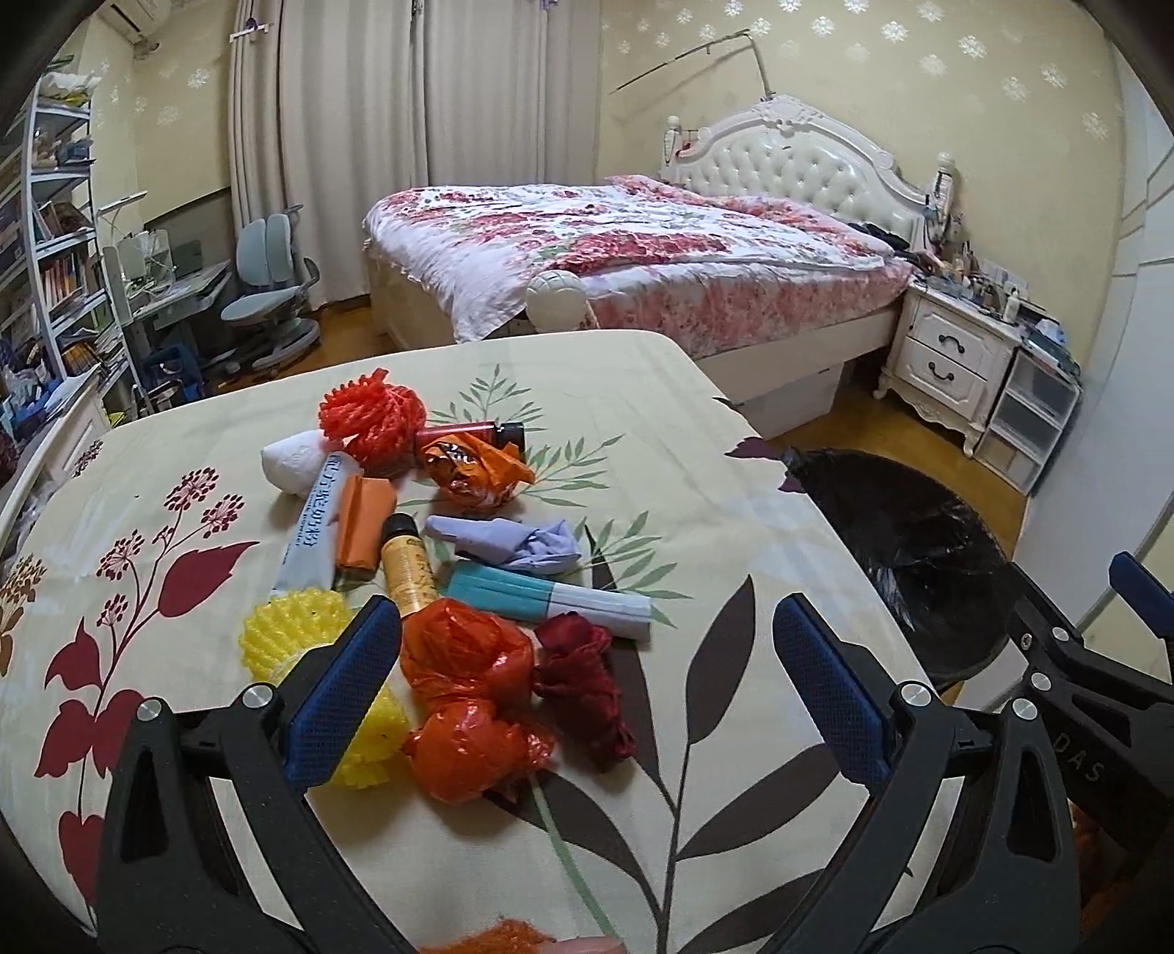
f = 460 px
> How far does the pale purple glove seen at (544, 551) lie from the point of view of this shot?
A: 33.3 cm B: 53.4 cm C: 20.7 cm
C
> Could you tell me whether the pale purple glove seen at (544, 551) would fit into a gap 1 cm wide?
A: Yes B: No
B
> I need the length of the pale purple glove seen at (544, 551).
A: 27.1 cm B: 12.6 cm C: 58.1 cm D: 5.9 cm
D
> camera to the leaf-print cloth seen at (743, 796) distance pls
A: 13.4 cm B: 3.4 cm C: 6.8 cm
A
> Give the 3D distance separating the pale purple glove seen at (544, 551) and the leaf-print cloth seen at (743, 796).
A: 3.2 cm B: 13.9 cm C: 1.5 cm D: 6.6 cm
B
